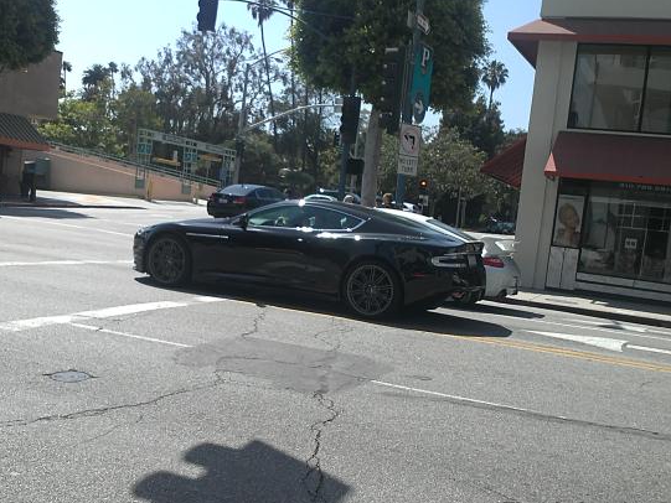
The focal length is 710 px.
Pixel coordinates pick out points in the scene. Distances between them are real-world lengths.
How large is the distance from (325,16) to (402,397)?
17.6 metres

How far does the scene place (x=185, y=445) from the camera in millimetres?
4388

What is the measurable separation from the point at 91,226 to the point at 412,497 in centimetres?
1765

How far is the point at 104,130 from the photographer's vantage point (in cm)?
6338

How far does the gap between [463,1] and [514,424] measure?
60.9 feet

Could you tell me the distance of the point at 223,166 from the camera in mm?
55285

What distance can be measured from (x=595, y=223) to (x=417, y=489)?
46.9 ft

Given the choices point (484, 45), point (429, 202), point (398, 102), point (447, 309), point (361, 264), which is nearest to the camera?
point (361, 264)

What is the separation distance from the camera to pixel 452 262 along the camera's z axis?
895cm

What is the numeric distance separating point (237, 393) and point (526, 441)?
2.17m

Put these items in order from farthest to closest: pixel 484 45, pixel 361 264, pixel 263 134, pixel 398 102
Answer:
pixel 263 134
pixel 484 45
pixel 398 102
pixel 361 264

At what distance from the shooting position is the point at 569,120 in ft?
56.4

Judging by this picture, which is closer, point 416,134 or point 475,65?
point 416,134

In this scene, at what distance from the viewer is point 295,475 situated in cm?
411

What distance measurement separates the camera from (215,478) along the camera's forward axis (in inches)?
156

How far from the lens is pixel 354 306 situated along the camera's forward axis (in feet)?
30.0

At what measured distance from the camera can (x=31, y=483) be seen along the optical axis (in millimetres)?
3721

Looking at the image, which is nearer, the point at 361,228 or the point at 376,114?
the point at 361,228

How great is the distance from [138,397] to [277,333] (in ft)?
8.53

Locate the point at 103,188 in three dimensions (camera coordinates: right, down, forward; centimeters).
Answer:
(-1413, -382, 4334)

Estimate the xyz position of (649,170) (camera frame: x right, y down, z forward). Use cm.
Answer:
(687, -178, 1558)

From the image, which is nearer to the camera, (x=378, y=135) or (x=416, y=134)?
(x=416, y=134)

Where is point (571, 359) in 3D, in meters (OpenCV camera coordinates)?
(2.64, 1.22, 7.98)
